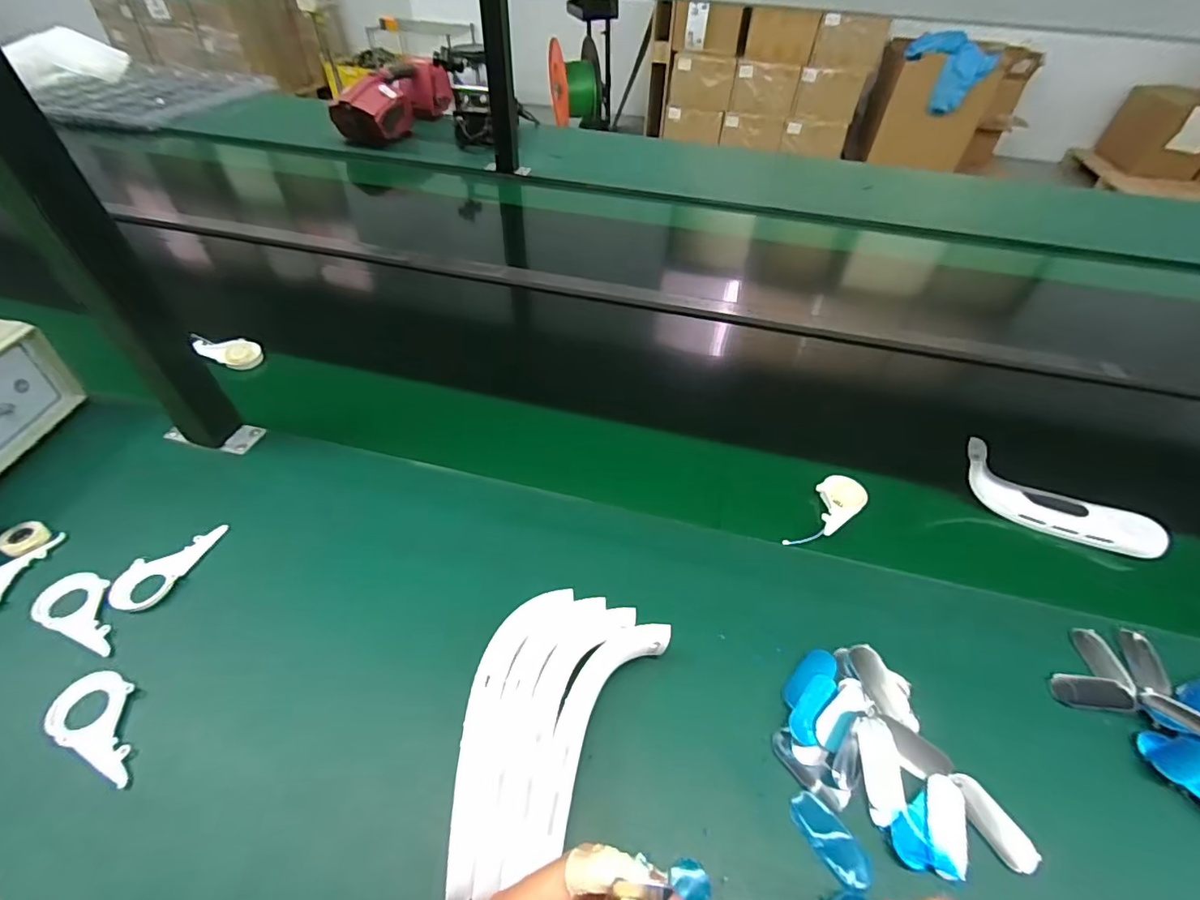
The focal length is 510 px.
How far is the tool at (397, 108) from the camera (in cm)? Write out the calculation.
Edge pixels: (338, 132), (447, 70)
Actual span across the line of sight ≈ 31.6 cm
Span in pixels = √((447 − 338)² + (132 − 70)²) = 125 px
Distance = focal length × actual span ÷ span in pixels = 510 × 31.6 ÷ 125 = 128.9 cm
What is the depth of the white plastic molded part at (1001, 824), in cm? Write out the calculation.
Edge pixels: (951, 776), (1035, 872)
Actual span across the line of sight ≈ 8.7 cm
Span in pixels = √((1035 − 951)² + (872 − 776)²) = 128 px
Distance = focal length × actual span ÷ span in pixels = 510 × 8.7 ÷ 128 = 34.7 cm
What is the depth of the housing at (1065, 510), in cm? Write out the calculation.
Edge pixels: (966, 455), (1168, 549)
Actual span across the line of sight ≈ 22.9 cm
Span in pixels = √((1168 − 966)² + (549 − 455)²) = 223 px
Distance = focal length × actual span ÷ span in pixels = 510 × 22.9 ÷ 223 = 52.4 cm
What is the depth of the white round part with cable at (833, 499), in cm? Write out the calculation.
Edge pixels: (783, 545), (858, 482)
Actual span across the line of sight ≈ 10.1 cm
Span in pixels = √((858 − 783)² + (545 − 482)²) = 98 px
Distance = focal length × actual span ÷ span in pixels = 510 × 10.1 ÷ 98 = 52.6 cm
